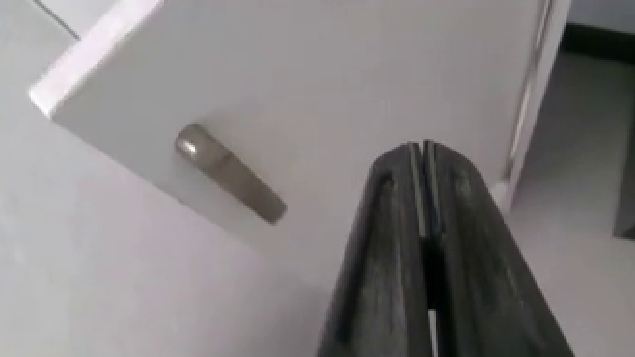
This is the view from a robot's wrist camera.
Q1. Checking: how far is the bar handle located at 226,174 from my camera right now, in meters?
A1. 0.339 m

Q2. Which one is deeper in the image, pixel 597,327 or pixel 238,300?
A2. pixel 238,300

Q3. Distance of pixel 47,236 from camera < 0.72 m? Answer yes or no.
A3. no

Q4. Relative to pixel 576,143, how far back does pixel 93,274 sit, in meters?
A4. 0.155 m

